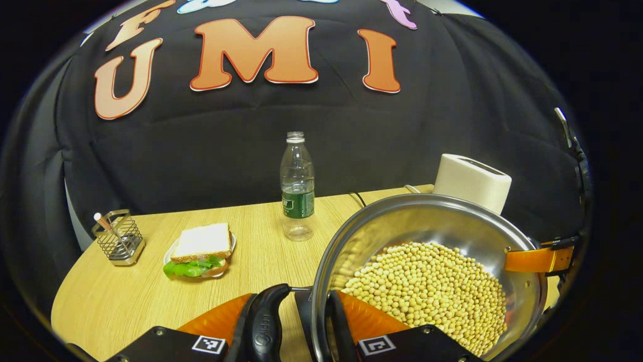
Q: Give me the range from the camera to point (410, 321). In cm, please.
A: 12.3 cm
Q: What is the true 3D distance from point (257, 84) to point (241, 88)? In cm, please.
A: 4.5 cm
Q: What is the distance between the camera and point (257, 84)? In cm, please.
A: 45.5 cm
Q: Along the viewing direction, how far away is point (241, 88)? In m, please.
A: 0.447 m
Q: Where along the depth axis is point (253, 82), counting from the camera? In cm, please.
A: 45.0 cm
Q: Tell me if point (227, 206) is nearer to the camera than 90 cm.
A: yes
